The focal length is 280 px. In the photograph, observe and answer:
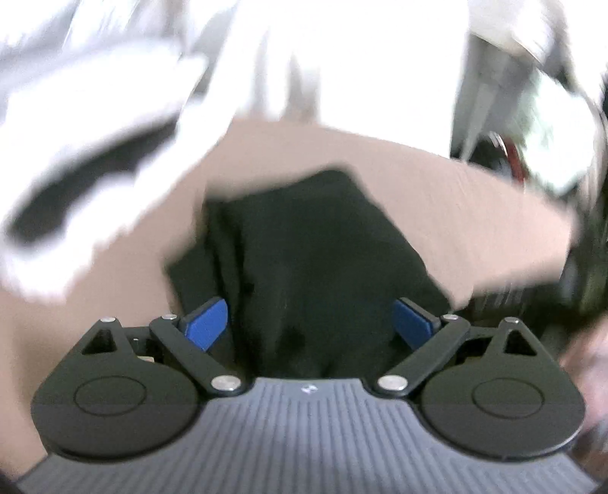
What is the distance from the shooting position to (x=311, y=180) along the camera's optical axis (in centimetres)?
38.8

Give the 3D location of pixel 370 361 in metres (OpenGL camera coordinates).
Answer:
(0.053, -0.092, -0.221)

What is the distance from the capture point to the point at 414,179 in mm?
545

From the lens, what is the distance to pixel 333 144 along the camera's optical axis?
23.53 inches

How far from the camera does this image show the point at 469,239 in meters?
0.441

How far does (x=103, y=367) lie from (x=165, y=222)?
33.5 cm

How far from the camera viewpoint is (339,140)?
62.0 cm

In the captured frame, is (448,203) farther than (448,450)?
Yes

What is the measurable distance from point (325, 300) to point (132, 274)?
0.739ft

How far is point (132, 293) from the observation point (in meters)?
0.271

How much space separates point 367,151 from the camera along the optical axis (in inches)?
23.58

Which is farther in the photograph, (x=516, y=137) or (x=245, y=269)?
(x=516, y=137)

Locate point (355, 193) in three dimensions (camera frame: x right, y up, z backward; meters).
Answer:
(0.063, 0.078, -0.370)

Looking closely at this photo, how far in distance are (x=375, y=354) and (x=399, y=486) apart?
0.200 m

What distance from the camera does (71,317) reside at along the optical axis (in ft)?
0.767

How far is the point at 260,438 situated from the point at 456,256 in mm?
432

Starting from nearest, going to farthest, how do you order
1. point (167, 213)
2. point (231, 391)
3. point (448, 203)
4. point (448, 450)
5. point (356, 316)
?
point (448, 450), point (231, 391), point (356, 316), point (167, 213), point (448, 203)
